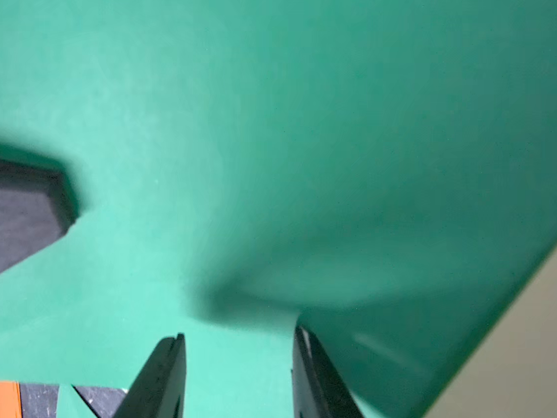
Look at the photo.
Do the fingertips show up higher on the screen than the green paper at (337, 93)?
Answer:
no
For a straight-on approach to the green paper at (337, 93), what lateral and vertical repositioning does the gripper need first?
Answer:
right 21 millimeters, up 71 millimeters
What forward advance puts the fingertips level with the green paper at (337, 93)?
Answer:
7 millimeters
